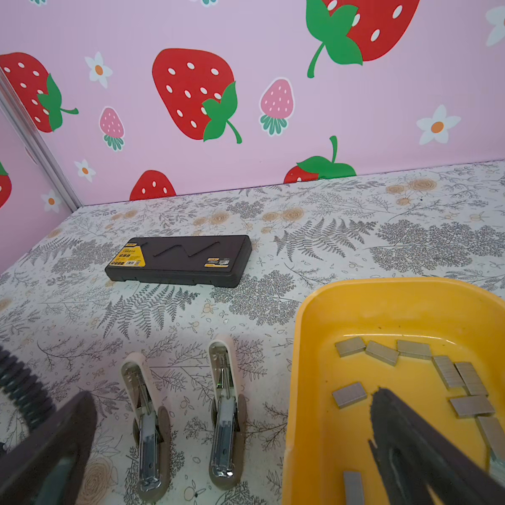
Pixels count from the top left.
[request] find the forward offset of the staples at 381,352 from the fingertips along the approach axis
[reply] 0.138 metres
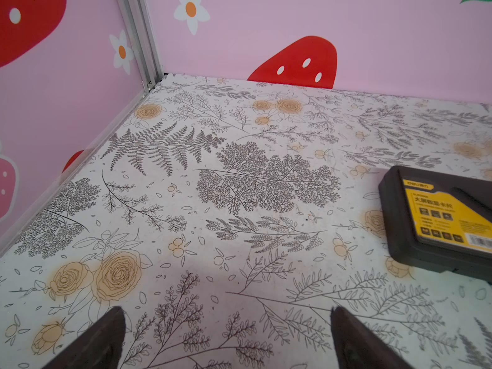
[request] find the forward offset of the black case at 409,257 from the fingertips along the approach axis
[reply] 0.065 metres
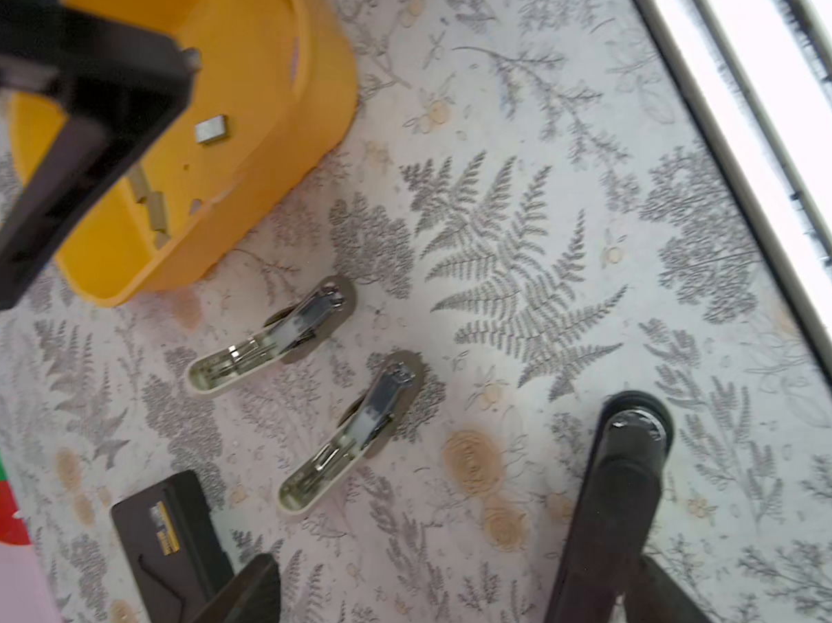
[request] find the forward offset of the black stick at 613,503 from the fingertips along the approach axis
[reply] 0.077 metres
